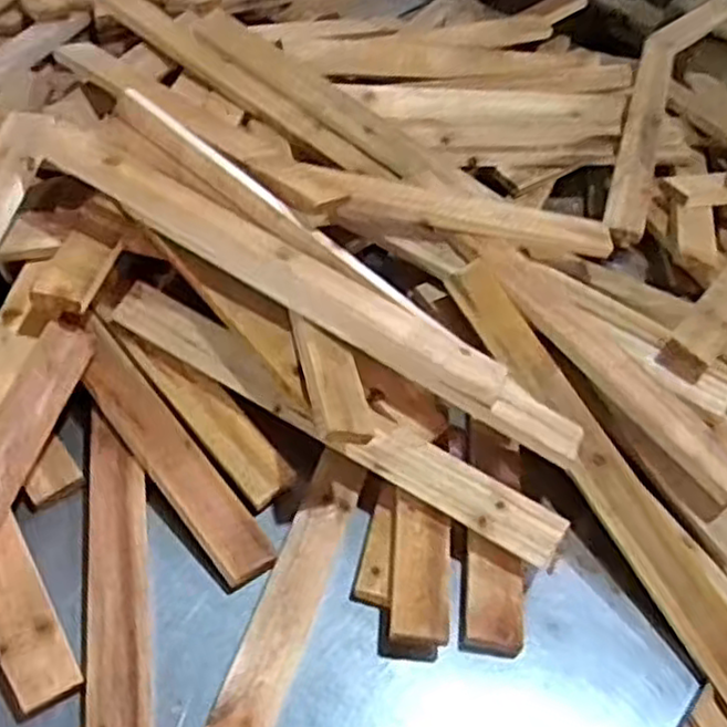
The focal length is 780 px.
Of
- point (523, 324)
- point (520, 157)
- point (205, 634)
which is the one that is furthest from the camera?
point (520, 157)

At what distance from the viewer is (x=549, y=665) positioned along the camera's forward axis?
68.6 cm

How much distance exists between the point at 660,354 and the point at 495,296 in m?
0.189

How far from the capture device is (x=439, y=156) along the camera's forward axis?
3.407ft

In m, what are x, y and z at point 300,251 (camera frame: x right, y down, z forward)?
(-0.062, -0.110, 0.762)

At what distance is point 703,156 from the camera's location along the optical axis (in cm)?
124.3

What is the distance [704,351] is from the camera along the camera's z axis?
2.881 ft

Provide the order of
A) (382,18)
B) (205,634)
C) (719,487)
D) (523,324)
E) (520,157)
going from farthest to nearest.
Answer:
(382,18) > (520,157) > (523,324) > (719,487) > (205,634)

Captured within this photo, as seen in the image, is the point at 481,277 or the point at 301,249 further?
the point at 481,277

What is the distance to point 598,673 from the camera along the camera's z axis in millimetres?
681

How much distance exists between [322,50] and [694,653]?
906 mm

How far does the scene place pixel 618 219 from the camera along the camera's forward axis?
1016mm

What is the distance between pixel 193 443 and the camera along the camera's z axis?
76.3cm

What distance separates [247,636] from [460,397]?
288mm

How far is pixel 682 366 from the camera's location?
0.839m

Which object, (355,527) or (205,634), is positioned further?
(355,527)

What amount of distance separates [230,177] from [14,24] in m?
0.646

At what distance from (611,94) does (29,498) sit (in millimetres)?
1049

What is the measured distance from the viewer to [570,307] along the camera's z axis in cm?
89.5

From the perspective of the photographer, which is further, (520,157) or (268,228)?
(520,157)

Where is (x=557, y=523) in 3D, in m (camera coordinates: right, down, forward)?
(0.177, 0.146, 0.711)

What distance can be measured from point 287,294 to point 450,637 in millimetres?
351

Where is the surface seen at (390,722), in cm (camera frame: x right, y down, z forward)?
(2.2, 29.4, 64.2)
